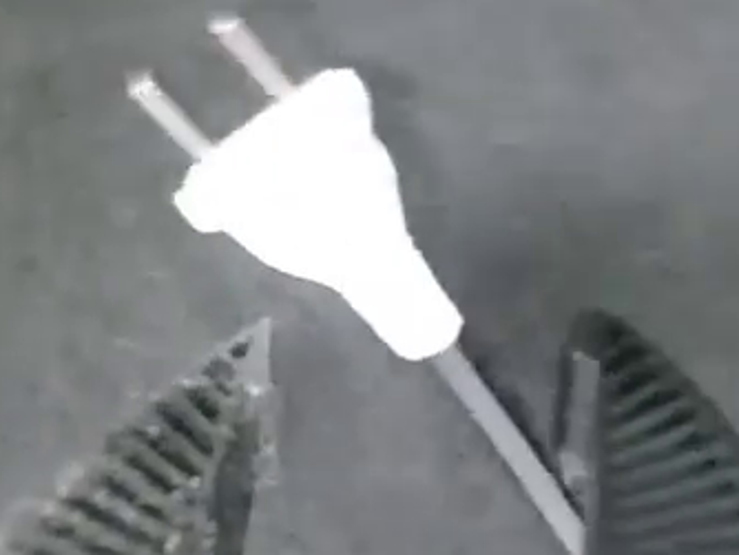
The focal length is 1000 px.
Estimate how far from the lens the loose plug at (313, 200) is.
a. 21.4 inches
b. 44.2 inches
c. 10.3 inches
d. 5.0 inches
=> d. 5.0 inches
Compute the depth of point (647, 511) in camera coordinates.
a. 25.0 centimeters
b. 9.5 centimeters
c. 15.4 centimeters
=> b. 9.5 centimeters
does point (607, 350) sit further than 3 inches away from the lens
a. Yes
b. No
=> a. Yes
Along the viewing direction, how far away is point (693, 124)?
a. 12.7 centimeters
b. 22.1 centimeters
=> a. 12.7 centimeters
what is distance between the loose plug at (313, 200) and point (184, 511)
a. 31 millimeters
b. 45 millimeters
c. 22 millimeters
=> b. 45 millimeters
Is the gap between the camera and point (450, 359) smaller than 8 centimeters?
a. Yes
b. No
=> b. No
